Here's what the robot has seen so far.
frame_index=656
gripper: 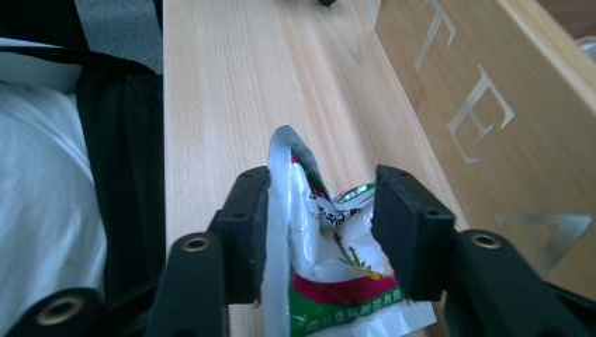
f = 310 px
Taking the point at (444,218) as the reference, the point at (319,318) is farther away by 2 centimeters.
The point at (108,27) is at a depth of 111 centimeters.
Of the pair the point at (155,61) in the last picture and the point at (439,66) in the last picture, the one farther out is the point at (155,61) in the last picture.
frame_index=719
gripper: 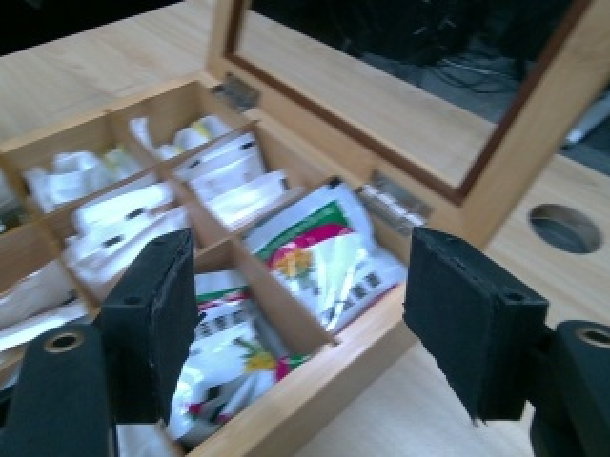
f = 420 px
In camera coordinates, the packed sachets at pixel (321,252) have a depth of 21 centimeters.
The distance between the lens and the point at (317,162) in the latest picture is 24 centimeters.
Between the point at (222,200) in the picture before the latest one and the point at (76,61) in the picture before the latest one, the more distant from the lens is the point at (76,61) in the picture before the latest one.
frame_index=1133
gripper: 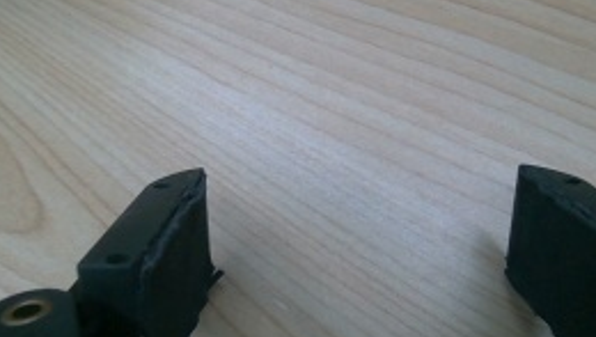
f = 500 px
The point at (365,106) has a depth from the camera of 13 centimeters.
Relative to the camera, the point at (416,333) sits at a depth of 10 centimeters.
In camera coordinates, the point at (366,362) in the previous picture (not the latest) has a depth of 18 centimeters.
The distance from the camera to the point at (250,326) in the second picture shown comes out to 19 centimeters.
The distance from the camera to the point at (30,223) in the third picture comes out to 12 centimeters.
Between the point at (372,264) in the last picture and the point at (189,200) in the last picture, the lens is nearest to the point at (189,200) in the last picture.
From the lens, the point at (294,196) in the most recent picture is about 12 centimeters away.
